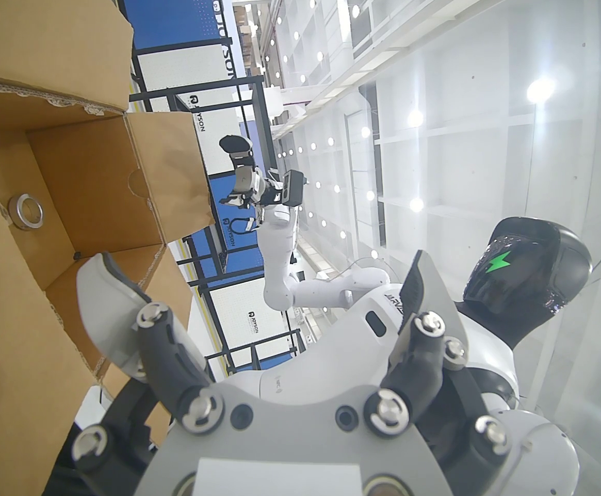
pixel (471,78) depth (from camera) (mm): 2785
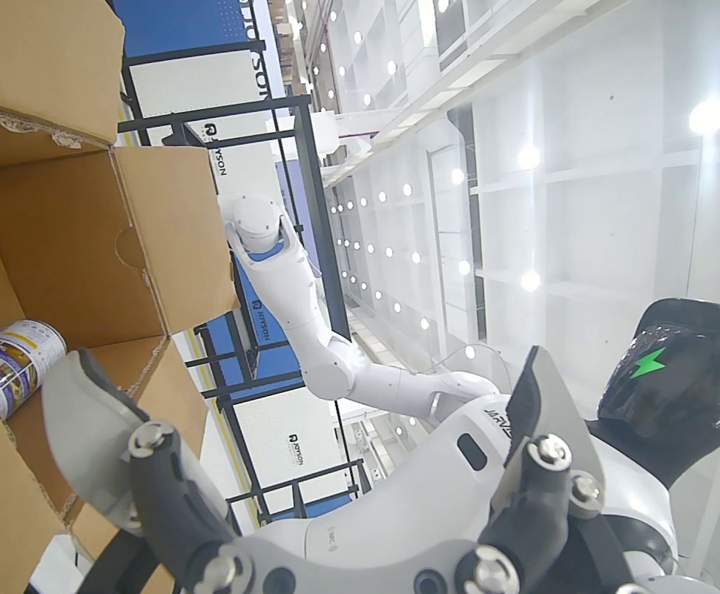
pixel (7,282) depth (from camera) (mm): 381
